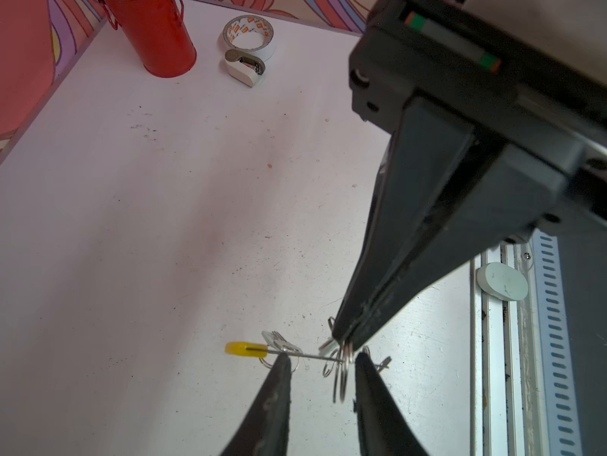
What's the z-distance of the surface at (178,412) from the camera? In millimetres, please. 304mm
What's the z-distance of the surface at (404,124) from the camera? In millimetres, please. 69mm
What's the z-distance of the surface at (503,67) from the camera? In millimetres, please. 64mm
